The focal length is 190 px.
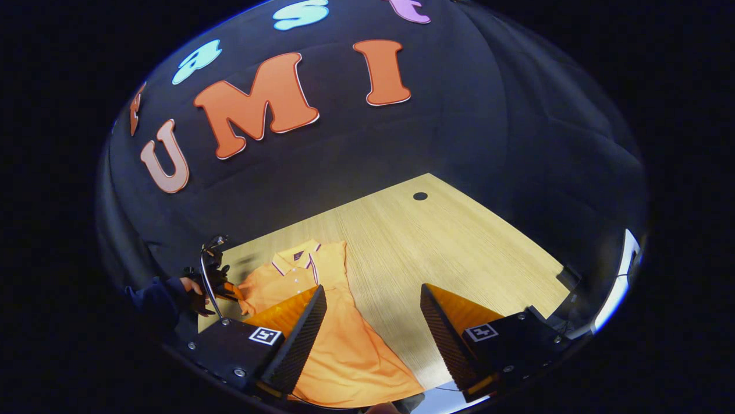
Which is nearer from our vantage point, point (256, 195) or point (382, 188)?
point (256, 195)

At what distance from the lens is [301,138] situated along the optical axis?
513 mm

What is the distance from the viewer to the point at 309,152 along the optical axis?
0.55 m

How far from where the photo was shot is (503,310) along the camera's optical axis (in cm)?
24.2

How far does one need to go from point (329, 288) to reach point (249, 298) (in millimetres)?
265

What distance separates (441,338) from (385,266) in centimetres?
35.5

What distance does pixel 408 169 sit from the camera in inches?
28.71

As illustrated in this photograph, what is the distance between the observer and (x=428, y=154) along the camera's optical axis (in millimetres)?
706

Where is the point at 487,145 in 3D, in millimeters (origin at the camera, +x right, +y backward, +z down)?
(474, -594, -280)

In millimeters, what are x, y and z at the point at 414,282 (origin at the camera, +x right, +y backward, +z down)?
(103, -368, 186)

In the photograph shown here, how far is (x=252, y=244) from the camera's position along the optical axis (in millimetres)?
651

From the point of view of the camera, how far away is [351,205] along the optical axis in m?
0.72

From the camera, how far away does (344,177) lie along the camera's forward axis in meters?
0.66

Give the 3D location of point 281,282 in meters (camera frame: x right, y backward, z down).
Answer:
(-0.240, -0.446, 0.239)

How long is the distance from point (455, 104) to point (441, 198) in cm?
43.7

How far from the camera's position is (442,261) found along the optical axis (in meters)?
0.39

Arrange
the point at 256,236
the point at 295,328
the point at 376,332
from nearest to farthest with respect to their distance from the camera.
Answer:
the point at 295,328, the point at 376,332, the point at 256,236

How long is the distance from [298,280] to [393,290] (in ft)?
0.85

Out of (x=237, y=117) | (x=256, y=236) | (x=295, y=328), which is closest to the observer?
(x=295, y=328)

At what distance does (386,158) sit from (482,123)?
0.42 m

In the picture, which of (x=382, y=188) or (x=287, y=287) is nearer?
(x=287, y=287)

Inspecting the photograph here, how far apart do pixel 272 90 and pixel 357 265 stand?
1.960ft

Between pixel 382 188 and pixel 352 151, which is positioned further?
pixel 382 188
